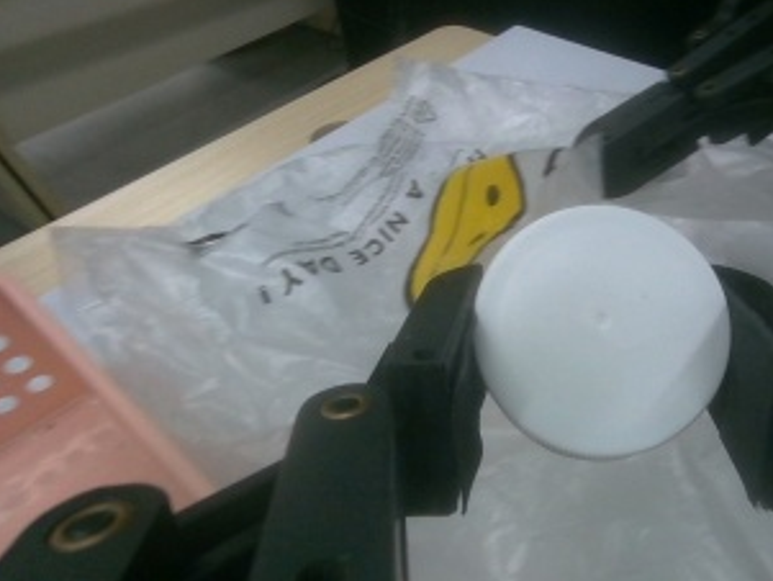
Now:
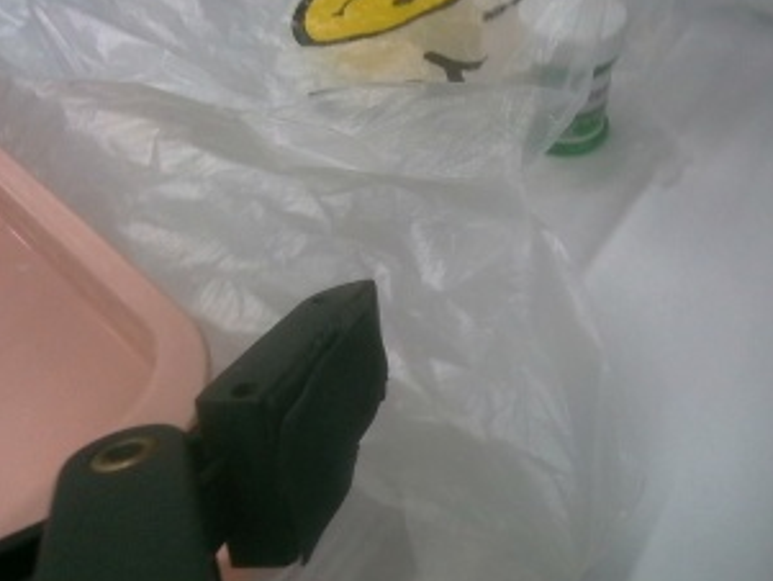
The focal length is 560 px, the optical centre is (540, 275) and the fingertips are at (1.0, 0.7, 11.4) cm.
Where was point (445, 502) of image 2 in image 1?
out of view
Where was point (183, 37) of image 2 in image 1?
[325, 337]
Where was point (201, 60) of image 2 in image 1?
[344, 355]
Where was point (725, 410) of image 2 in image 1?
out of view
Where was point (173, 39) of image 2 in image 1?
[318, 342]
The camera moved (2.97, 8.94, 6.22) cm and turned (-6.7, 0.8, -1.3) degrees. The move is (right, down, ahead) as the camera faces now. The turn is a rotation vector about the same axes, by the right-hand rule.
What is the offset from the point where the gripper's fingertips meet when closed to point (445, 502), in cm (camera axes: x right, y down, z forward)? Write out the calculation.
Match in image 1: out of view, so can't triangulate
Estimated depth ≈ 15.4 cm
Right of the camera = (x - centre x) · depth / focal length = (445 - 540) · 15.4 / 560 = -2.6 cm
Down from the camera = (y - centre y) · depth / focal length = (502 - 275) · 15.4 / 560 = 6.2 cm
From the fingertips = (right, down, depth) - fingertips = (-2.6, 6.2, 15.4) - (1.0, 0.7, 11.4) = (-3.6, 5.5, 4.0) cm
Between the fingers? no
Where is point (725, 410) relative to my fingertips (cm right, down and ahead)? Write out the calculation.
Match in image 1: out of view, so can't triangulate
Estimated depth ≈ 17.4 cm
Right of the camera = (x - centre x) · depth / focal length = (725 - 540) · 17.4 / 560 = 5.7 cm
Down from the camera = (y - centre y) · depth / focal length = (410 - 275) · 17.4 / 560 = 4.2 cm
From the fingertips = (right, down, depth) - fingertips = (5.7, 4.2, 17.4) - (1.0, 0.7, 11.4) = (4.7, 3.5, 6.0) cm
Between the fingers? no
